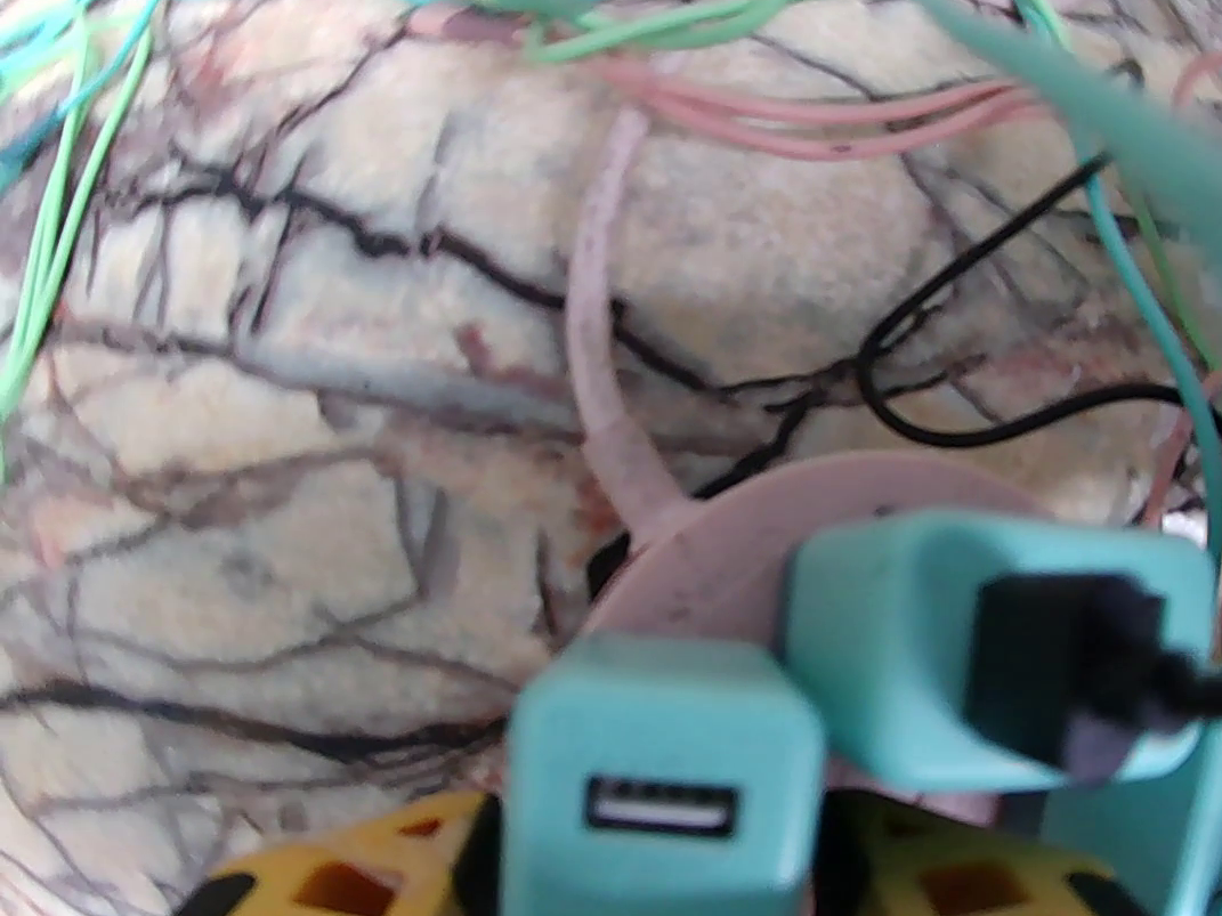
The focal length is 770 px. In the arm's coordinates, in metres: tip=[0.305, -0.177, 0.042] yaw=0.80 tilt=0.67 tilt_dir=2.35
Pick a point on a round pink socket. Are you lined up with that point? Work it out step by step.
Round pink socket: pixel (731, 538)
Spot straight below the gripper: (624, 800)
Error right in the image ≈ 0.015 m
Error up in the image ≈ 0.034 m
Image right, in the arm's axes = (cos(yaw), sin(yaw)) = (cos(0.80), sin(0.80)) = (0.697, 0.717)
Image up, in the arm's axes = (-sin(yaw), cos(yaw)) = (-0.717, 0.697)
Move = error right × image right + error up × image up = 0.015 × (0.697, 0.717) + 0.034 × (-0.717, 0.697) = (-0.014, 0.034) m
New position = tip + move = (0.305, -0.177) + (-0.014, 0.034) = (0.291, -0.143) m
Length of the move = √((-0.014)² + 0.034²) = 0.037 m
Lined up (within 0.02 m)? 0.037 ≥ 0.02, so no
